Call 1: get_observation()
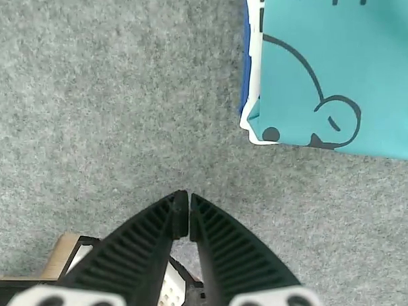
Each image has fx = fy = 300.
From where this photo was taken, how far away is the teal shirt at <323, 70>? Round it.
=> About 0.16 meters.
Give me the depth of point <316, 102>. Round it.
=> About 0.16 meters.
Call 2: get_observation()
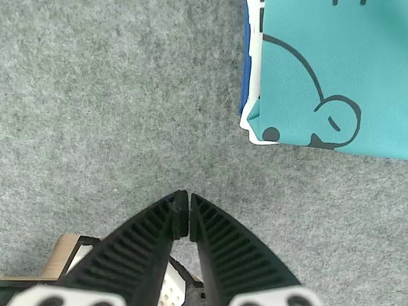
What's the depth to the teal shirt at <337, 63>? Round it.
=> About 0.16 meters.
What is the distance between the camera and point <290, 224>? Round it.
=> About 0.25 meters.
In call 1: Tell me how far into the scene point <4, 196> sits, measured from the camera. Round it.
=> About 0.24 meters.
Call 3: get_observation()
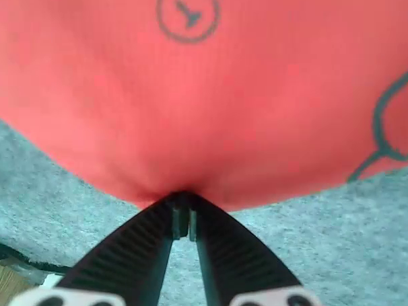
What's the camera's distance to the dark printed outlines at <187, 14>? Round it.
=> About 0.08 meters.
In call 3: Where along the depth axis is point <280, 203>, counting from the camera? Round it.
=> About 0.13 meters.
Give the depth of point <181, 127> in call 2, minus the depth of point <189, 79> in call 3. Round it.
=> 0.12 meters.
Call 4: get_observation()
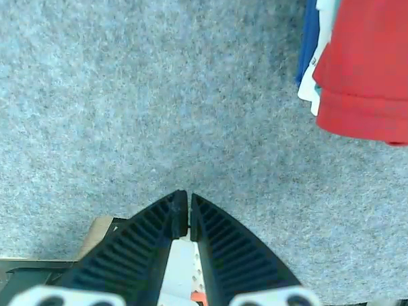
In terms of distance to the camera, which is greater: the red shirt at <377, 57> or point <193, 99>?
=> Point <193, 99>.
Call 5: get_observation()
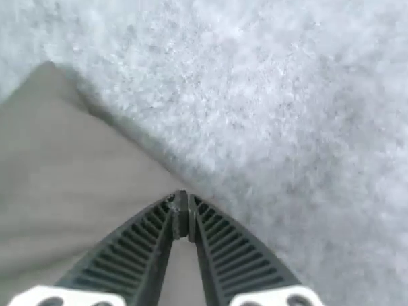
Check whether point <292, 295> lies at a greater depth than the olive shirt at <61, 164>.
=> No.
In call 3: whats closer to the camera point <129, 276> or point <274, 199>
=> Point <129, 276>.
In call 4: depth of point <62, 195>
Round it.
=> About 0.23 meters.
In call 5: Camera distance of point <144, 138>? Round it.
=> About 0.16 meters.
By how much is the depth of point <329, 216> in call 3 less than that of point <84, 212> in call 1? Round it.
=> 0.11 meters.
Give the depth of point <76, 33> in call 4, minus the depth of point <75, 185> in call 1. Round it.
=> -0.06 meters.
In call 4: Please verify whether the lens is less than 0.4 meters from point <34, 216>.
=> Yes.
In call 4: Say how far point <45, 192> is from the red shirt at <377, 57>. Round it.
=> About 0.23 meters.
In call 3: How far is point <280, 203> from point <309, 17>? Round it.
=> About 0.08 meters.
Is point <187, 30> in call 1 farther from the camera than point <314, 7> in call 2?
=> Yes.
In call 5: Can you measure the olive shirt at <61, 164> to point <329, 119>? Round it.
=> About 0.15 meters.
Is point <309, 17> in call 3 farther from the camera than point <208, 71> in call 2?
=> No.
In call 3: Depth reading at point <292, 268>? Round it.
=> About 0.17 meters.
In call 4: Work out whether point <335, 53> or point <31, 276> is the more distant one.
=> Point <31, 276>.
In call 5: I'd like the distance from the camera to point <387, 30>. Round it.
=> About 0.18 meters.
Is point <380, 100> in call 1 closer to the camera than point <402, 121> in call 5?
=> Yes.
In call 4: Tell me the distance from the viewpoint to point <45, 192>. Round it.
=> About 0.23 meters.
